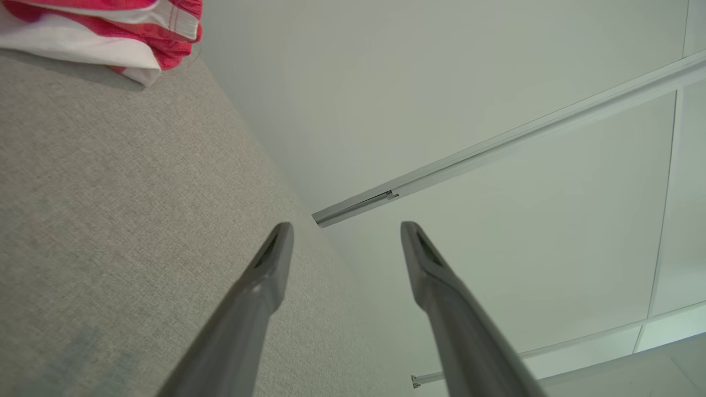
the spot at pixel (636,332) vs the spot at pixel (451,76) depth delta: 49 centimetres
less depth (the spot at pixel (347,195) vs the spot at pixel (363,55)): the spot at pixel (363,55)
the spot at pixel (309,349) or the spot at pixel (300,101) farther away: the spot at pixel (300,101)
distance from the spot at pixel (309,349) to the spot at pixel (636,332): 157 centimetres
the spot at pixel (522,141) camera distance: 71 centimetres
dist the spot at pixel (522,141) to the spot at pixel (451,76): 27 centimetres
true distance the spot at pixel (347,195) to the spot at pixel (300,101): 28 centimetres
